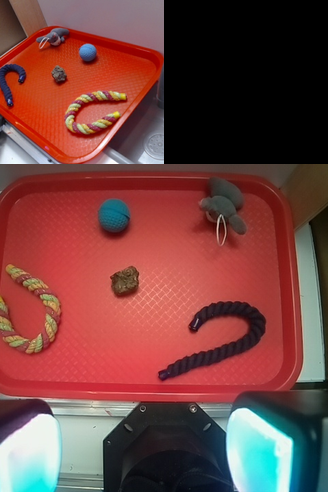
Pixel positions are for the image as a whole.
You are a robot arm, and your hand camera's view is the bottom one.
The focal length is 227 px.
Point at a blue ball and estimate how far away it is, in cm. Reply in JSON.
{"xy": [114, 215], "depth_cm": 28.0}
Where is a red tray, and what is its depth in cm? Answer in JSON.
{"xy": [134, 363], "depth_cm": 29.5}
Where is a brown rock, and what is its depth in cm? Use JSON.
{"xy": [124, 280], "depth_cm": 28.8}
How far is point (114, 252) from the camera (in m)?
0.31
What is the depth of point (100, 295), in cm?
30.3
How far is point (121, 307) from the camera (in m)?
0.30
